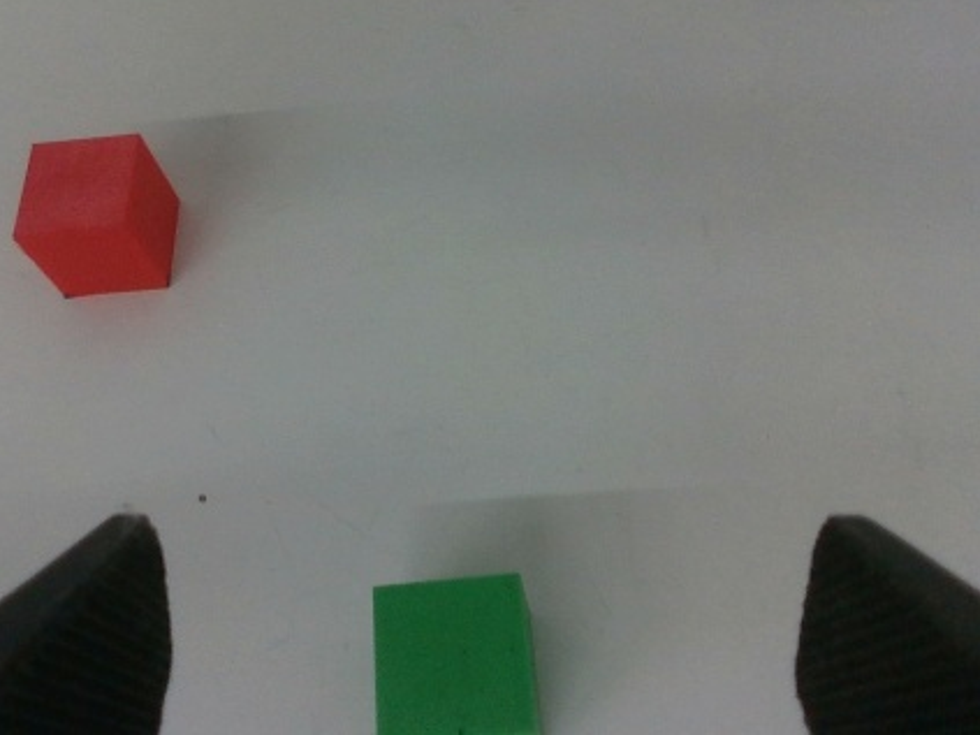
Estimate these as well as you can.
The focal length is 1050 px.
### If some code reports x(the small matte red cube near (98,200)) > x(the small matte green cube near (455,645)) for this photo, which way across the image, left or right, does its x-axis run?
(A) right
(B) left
(B)

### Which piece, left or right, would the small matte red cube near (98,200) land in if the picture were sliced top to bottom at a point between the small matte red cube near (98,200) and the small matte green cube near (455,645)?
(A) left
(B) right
(A)

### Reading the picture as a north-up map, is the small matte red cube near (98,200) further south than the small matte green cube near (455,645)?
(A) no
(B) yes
(A)

